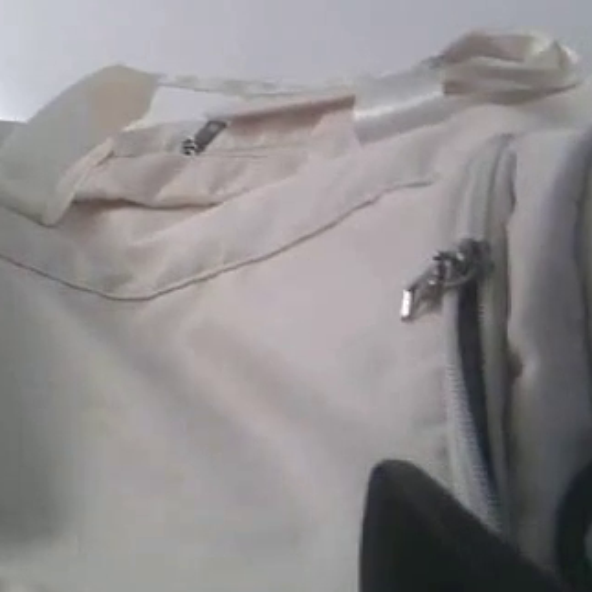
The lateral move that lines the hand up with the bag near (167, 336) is 0.5 centimeters right.
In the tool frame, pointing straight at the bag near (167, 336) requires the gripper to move down.
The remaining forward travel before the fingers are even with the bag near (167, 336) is 25.0 centimeters.
